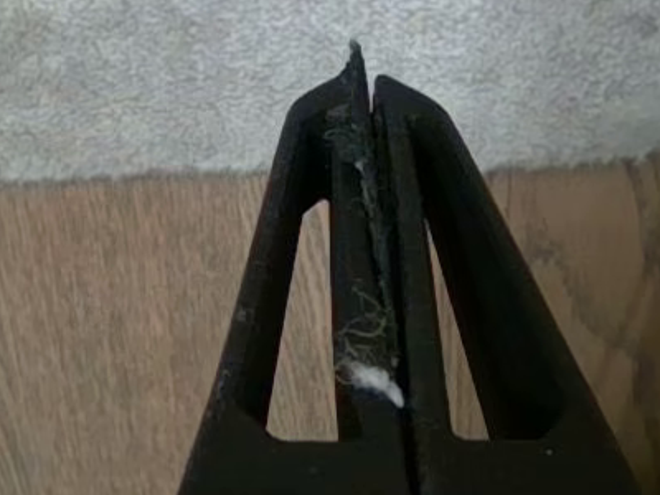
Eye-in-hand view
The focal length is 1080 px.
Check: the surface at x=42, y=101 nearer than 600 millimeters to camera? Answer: yes
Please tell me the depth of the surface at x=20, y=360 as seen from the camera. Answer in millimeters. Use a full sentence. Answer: From the viewpoint of this photo, the surface at x=20, y=360 is 550 millimeters away.
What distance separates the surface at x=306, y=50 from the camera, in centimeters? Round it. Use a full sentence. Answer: The surface at x=306, y=50 is at a depth of 46 centimeters.
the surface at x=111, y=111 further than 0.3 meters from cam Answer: yes
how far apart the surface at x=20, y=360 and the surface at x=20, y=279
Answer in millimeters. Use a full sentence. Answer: distance from the surface at x=20, y=360 to the surface at x=20, y=279 is roughly 49 millimeters
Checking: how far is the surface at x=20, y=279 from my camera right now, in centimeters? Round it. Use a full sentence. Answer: In this image, the depth of the surface at x=20, y=279 is roughly 53 centimeters.
